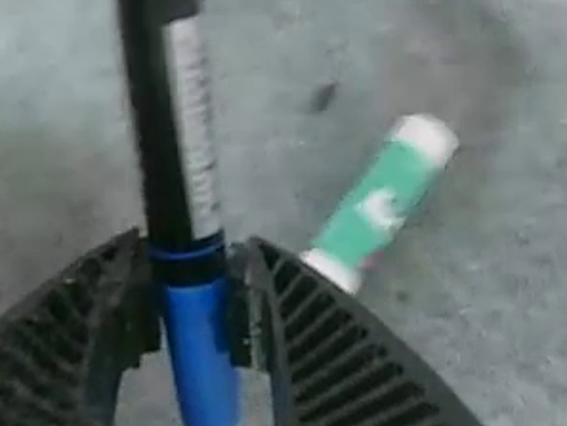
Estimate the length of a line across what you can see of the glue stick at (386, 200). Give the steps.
Real size ≈ 2.0 cm
Endpoints: (359, 181), (407, 215)
Size in pixels = √((407 − 359)² + (215 − 181)²) = 59 px
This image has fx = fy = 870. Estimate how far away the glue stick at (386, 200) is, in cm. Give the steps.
Distance = focal length × real size ÷ size in pixels = 870 × 2.0 ÷ 59 = 29.5 cm
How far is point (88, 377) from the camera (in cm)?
10.3
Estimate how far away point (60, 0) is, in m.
0.30
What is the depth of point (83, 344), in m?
0.11
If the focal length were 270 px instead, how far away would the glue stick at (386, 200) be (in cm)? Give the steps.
Distance = focal length × real size ÷ size in pixels = 270 × 2.0 ÷ 59 = 9.2 cm
